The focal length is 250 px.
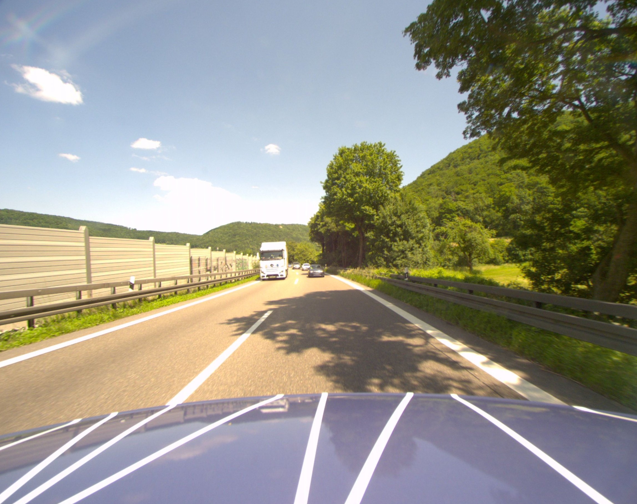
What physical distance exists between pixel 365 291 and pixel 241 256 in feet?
74.7

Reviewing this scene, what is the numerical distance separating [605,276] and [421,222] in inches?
901

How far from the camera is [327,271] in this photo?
40.0m

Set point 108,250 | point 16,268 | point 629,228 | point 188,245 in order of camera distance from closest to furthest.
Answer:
point 629,228 < point 16,268 < point 108,250 < point 188,245

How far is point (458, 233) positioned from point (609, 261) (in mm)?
37735

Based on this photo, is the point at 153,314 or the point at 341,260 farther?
the point at 341,260

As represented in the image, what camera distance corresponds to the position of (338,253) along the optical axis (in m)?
53.3

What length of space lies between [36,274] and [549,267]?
50.5ft

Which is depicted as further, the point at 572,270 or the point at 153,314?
the point at 153,314

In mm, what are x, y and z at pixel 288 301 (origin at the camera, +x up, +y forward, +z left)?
(-2246, 11219, 1315)

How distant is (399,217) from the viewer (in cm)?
2586

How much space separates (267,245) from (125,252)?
1568 cm

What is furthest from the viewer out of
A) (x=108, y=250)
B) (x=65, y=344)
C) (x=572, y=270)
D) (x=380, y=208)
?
(x=380, y=208)

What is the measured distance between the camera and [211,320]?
318 inches

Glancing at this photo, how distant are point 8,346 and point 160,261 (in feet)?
29.2

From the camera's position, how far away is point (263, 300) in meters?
11.9

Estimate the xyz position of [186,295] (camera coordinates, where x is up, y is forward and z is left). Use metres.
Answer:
(-2.49, 14.49, 7.54)

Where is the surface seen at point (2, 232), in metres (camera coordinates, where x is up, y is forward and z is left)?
(0.54, 7.38, 8.87)

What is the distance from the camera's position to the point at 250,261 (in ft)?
129

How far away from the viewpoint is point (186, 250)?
17408 mm

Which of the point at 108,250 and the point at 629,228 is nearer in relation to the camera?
the point at 629,228

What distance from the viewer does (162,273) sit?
14657 mm

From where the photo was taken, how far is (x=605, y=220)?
6.39 m
